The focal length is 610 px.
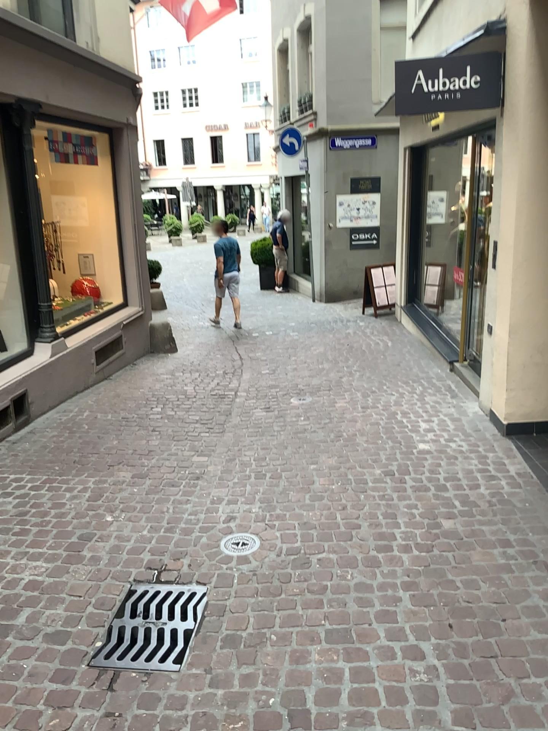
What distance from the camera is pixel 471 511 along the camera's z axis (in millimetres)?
3227

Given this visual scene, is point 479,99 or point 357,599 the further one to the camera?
point 479,99

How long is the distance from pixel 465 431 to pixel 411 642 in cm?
231

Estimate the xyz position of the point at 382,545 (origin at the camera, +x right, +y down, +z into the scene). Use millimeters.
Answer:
(533, 913, 2947)

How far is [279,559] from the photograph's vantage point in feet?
9.48

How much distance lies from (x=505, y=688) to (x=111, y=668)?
4.59ft

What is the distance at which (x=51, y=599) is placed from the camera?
262cm

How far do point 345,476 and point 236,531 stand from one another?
871 mm

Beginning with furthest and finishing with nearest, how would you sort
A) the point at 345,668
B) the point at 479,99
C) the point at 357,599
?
the point at 479,99, the point at 357,599, the point at 345,668

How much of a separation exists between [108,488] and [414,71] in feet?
11.6

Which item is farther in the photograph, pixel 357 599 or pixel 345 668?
pixel 357 599

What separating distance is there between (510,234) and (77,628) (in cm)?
352

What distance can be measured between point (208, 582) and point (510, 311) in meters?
2.83

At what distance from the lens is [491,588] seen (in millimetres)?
2561

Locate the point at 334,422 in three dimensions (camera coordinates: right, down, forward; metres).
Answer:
(0.47, 0.50, 4.70)

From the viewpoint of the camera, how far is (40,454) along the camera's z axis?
4.18m

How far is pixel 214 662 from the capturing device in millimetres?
2264

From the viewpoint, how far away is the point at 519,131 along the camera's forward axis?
3865 millimetres

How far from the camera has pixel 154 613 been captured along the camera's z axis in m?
2.55

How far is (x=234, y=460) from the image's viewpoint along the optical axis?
4.09 m

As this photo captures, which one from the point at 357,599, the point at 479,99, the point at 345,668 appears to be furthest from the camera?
the point at 479,99

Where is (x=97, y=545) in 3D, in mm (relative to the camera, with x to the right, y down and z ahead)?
(-884, 944, 3049)
